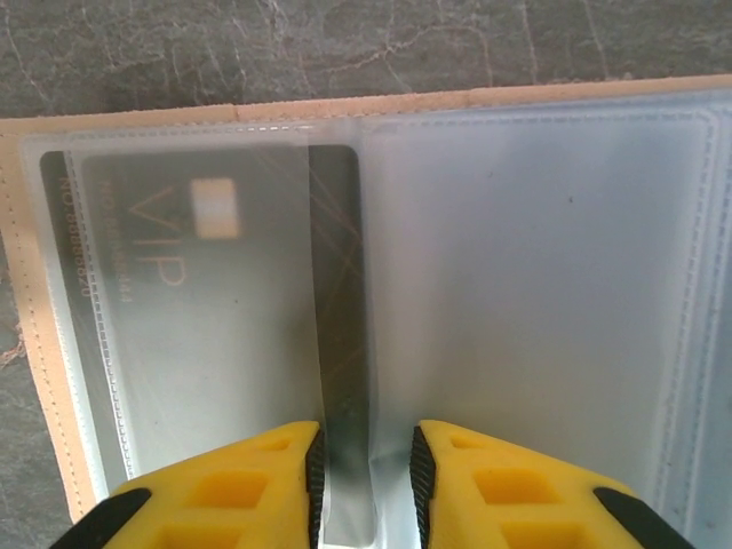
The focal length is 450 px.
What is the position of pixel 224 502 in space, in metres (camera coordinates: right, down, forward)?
(-0.023, 0.036, 0.070)

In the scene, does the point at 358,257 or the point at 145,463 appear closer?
the point at 358,257

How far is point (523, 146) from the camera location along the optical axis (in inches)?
2.90

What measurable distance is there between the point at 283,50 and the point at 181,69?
0.87 inches

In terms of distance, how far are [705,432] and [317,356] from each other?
71mm

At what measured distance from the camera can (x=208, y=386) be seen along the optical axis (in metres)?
0.097

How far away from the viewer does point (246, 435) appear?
98mm

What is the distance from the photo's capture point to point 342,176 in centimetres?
8.0

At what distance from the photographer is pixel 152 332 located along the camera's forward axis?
0.097 metres

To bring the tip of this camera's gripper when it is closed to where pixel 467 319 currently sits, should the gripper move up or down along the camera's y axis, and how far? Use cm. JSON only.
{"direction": "up", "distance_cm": 2.6}

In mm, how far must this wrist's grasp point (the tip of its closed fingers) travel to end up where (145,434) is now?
55

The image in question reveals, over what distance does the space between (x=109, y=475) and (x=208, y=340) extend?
0.053 metres

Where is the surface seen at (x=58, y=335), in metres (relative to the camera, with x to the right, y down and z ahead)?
(-0.075, 0.016, 0.107)

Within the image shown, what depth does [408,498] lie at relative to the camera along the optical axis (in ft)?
0.302

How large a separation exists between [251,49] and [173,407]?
78mm

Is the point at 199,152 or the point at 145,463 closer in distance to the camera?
the point at 199,152

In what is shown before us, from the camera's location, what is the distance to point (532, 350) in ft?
0.261

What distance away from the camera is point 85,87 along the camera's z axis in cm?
9.4

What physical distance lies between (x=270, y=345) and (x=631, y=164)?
73 millimetres

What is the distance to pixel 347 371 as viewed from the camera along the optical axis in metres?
0.089

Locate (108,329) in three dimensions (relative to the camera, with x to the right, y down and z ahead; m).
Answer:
(-0.059, 0.013, 0.100)

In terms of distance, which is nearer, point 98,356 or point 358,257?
point 358,257

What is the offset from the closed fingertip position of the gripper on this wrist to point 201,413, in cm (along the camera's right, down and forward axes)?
(-3.8, -0.3, 0.6)

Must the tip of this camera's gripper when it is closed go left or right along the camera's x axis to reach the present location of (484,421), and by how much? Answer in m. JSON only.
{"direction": "right", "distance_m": 0.021}

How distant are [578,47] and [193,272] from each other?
8.2 cm
